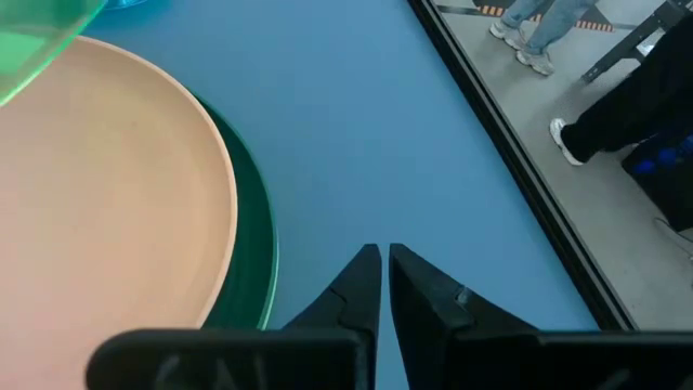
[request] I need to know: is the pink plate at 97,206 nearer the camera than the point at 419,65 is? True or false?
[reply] true
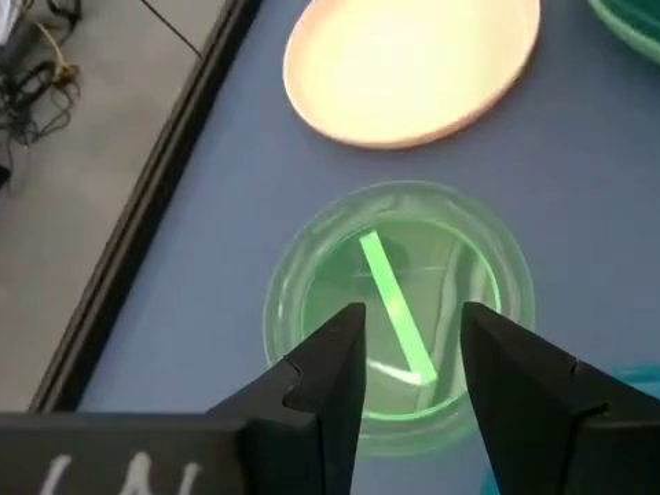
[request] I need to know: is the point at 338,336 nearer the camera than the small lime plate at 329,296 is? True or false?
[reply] true
